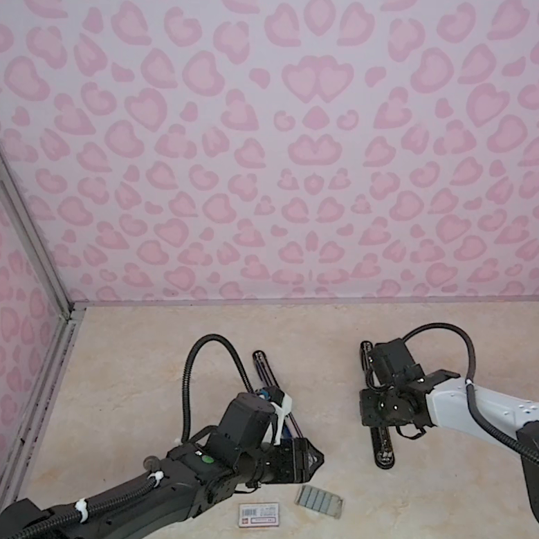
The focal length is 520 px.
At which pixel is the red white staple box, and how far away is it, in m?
(250, 515), 0.888 m
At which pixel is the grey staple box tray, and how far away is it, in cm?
(320, 500), 91.8 cm
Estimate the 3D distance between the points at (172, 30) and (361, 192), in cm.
44.5
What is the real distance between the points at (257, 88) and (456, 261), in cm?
58.5
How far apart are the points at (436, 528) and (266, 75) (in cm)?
83.0
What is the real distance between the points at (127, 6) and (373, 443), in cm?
84.3
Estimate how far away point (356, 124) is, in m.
0.949
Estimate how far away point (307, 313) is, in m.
1.212
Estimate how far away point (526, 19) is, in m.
0.823
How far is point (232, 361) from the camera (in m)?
0.782
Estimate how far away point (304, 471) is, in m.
0.763
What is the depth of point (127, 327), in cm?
118.6
